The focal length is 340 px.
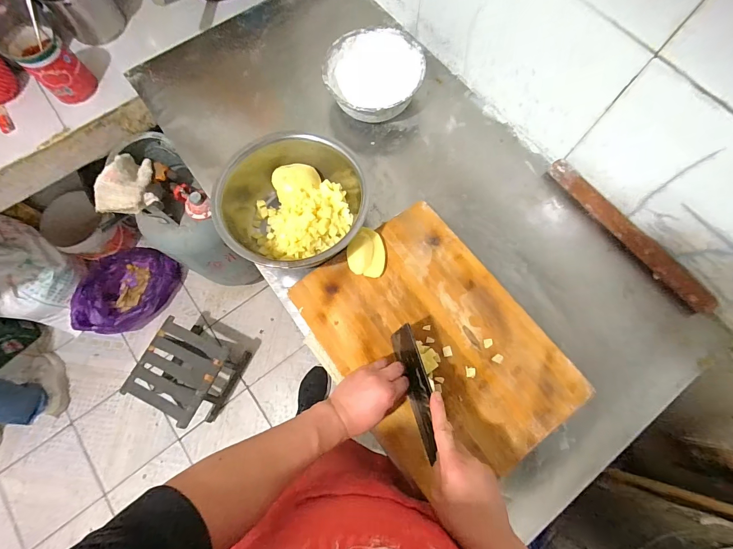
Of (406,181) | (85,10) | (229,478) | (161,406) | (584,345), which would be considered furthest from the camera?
(161,406)

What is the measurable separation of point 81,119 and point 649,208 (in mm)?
1245

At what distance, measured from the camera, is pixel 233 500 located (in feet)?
1.054

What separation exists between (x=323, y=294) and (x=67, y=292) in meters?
1.296

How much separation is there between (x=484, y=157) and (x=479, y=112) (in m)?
0.093

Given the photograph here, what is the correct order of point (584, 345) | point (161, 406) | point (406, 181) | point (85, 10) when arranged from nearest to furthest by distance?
point (584, 345) < point (406, 181) < point (85, 10) < point (161, 406)

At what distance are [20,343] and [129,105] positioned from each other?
1.230 metres

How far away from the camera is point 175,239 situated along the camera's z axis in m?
0.968

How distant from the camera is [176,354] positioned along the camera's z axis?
122.0 centimetres

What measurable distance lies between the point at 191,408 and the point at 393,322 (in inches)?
34.79

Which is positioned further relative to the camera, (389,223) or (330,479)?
(389,223)

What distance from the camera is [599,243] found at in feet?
2.002

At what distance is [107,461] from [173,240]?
2.994ft

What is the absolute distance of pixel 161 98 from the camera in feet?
2.495

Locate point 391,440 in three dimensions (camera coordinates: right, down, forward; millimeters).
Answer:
(39, 257, 523)

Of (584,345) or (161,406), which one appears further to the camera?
(161,406)

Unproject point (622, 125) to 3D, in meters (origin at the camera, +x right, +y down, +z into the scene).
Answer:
(0.399, -0.234, 0.528)

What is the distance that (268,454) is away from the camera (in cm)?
36.9

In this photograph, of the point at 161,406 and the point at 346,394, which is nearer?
the point at 346,394

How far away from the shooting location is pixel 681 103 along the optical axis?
0.447 metres

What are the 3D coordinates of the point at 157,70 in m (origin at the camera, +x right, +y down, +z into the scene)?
(-0.482, -0.472, 0.781)

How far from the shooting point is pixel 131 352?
140.1 cm

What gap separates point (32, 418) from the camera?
1.252 meters
